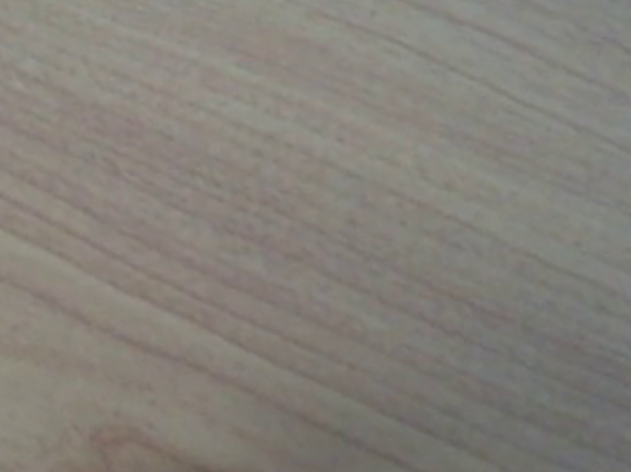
Is pixel (400, 269) nearer the camera than pixel (104, 24), or is it the reverse?
(1) pixel (400, 269) (2) pixel (104, 24)
-> 1
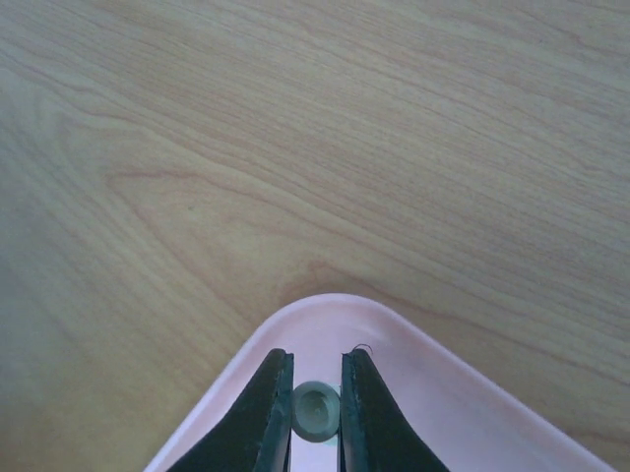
Is pixel (536, 420) nearer the camera than pixel (422, 250), or is it the reverse?
(1) pixel (422, 250) (2) pixel (536, 420)
-> 2
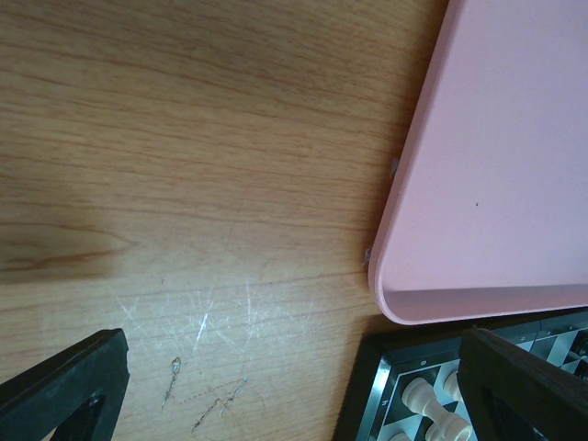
Is pixel (224, 173) nearer the camera than pixel (541, 393), or is it the reverse?
(1) pixel (224, 173) (2) pixel (541, 393)
-> 2
